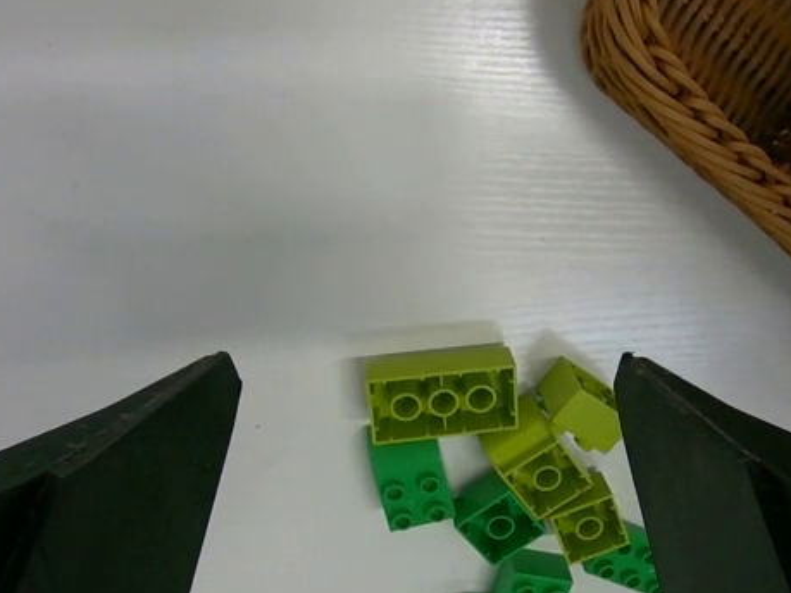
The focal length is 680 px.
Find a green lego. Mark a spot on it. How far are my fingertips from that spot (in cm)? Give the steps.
Where the fingertips would meet: pixel (423, 369), depth ≈ 14.9 cm
Green lego: pixel (426, 395), depth ≈ 28.7 cm
Ahead = object depth - fingertip depth = 28.7 - 14.9 = 13.8 cm
Right of the fingertips ≈ -0.5 cm
Down from the fingertips ≈ 2.8 cm
Distance = sqrt(ahead^2 + right^2 + down^2) = sqrt(13.8^2 + (-0.5)^2 + 2.8^2) = 14.1 cm
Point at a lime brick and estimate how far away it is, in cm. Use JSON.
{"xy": [579, 404], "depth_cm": 28.4}
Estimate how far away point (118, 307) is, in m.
0.279
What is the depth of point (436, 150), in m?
0.271
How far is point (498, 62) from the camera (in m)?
0.262
